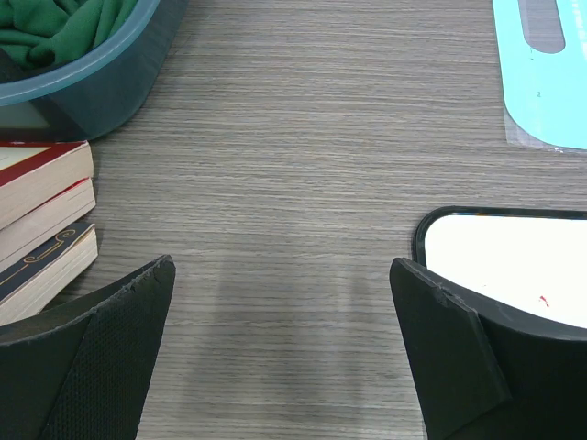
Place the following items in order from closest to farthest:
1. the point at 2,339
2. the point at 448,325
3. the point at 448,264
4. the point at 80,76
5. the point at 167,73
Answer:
1. the point at 2,339
2. the point at 448,325
3. the point at 80,76
4. the point at 448,264
5. the point at 167,73

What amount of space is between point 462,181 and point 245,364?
16.6 centimetres

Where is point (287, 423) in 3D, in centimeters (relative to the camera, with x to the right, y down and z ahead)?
(-0.3, 9.4, 16.7)

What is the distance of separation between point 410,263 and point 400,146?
117mm

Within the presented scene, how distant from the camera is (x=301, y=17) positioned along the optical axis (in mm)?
285

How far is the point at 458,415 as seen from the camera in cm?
9.6

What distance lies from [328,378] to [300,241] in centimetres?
7.3

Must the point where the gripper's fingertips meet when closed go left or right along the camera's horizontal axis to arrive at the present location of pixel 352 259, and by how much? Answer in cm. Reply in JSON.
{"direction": "right", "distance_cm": 3.6}

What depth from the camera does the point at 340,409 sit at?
17.0cm

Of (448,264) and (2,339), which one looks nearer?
(2,339)

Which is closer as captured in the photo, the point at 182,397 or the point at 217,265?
the point at 182,397

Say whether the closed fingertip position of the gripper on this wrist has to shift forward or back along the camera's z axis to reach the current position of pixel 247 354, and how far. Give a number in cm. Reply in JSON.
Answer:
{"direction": "forward", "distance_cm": 3.1}

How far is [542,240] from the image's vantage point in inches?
8.02

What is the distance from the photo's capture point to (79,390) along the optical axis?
0.268 feet

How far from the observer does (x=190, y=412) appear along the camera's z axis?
0.169 m

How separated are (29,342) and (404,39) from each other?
0.975ft

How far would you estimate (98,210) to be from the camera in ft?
0.698

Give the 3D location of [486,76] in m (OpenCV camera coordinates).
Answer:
(0.139, -0.106, 0.259)

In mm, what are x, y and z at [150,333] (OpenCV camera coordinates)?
(-50, 39, 125)

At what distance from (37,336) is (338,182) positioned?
17.6cm

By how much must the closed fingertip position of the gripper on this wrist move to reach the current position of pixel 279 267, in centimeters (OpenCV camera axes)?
(-0.5, 0.7, 5.0)

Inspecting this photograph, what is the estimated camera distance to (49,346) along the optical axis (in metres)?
0.071

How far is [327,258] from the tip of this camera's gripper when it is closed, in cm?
5.7

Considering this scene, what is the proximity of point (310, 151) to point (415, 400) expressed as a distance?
0.152 metres

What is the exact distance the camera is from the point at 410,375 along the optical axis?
176 mm

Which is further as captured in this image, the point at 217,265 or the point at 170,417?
the point at 217,265

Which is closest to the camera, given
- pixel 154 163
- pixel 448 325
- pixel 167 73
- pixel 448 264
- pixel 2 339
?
pixel 2 339
